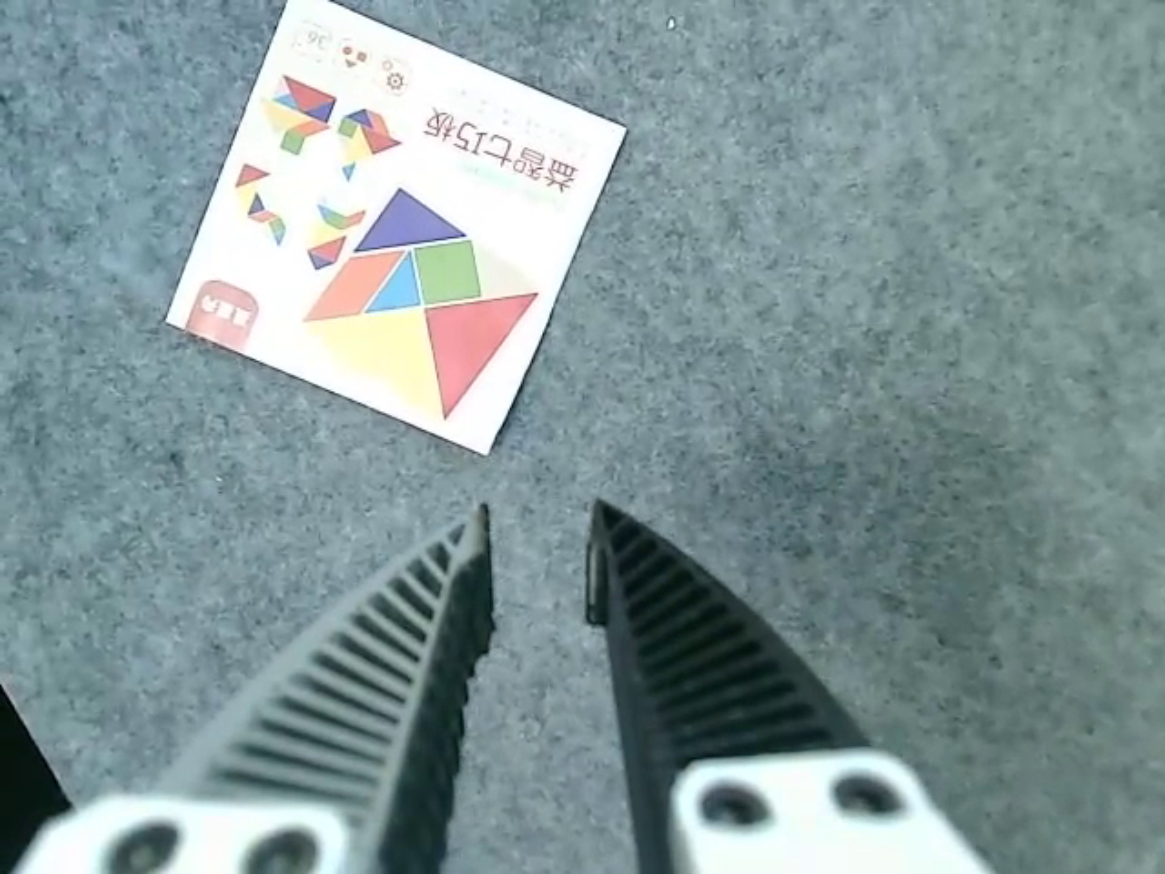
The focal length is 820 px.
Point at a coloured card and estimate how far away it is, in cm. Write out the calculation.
Position in the image: (403, 201)
Edges: (229, 154), (557, 290)
Apparent span = sqrt((557 - 229)**2 + (290 - 154)**2) = 355 px
Actual span ~ 9.5 cm
Distance from the camera = focal length * actual span / apparent span = 820 * 9.5 / 355 = 21.9 cm
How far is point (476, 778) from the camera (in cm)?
23.4
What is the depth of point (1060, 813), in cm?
23.4
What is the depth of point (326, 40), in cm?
21.9
